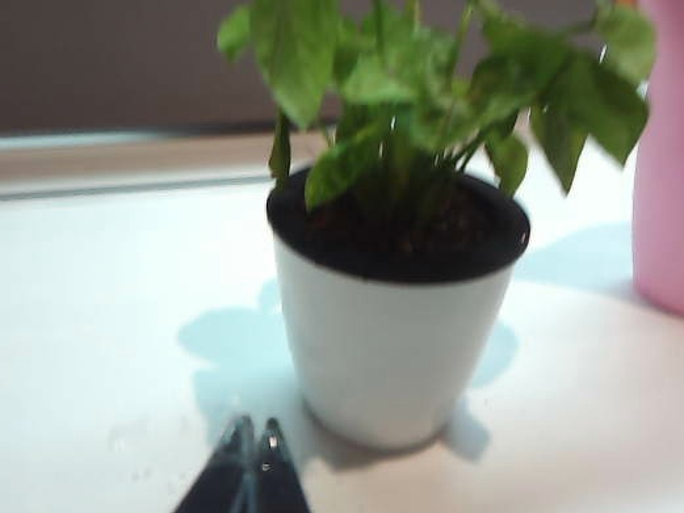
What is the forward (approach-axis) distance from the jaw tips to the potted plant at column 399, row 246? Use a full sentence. Projected onto the approach axis, the distance from the fingertips to the potted plant at column 399, row 246 comes to 0.170 m.
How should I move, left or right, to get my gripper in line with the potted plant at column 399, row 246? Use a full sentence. With the gripper as reference, the potted plant at column 399, row 246 sits to the right.
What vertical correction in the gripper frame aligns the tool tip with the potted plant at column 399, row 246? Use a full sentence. The up/down offset of the potted plant at column 399, row 246 from the tool axis, in the gripper's frame, is 0.075 m down.
